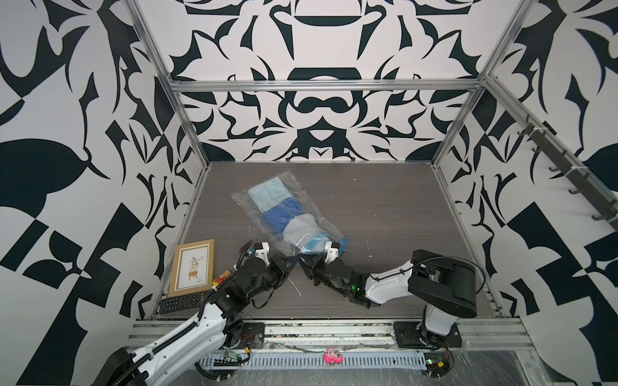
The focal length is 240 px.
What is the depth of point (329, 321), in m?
0.79
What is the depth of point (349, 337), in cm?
76.6
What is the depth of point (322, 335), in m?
0.77
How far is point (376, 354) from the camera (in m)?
0.73
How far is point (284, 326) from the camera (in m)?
0.78
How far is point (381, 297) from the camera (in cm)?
60.0
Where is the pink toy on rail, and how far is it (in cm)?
(330, 355), 71.2 cm
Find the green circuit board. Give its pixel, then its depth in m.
(437, 364), 0.717 m
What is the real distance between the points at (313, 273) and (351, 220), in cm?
35.4
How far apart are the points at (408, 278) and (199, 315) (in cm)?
46.5
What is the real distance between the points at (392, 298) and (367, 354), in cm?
25.8
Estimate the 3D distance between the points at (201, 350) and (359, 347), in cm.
44.7
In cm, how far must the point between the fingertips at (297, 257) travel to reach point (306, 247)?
4.6
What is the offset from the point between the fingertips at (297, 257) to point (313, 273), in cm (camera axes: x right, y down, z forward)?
5.2, 2.5, -8.8
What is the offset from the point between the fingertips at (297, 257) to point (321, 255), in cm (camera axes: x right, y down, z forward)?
7.7, -2.6, -7.3
